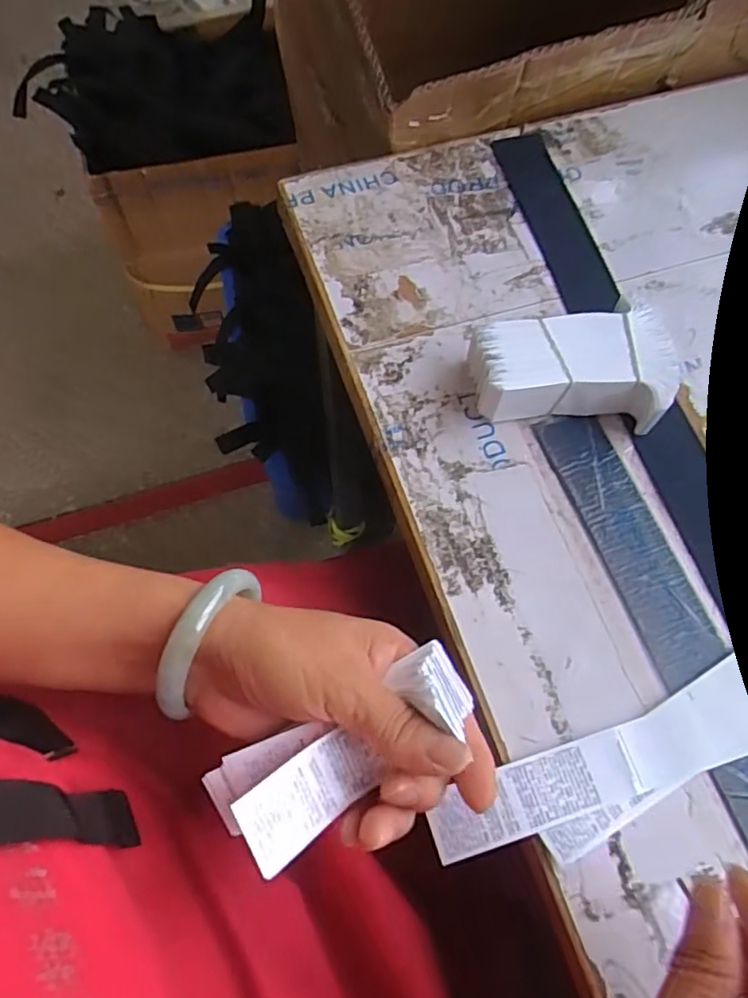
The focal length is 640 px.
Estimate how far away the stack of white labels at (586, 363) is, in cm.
37.4
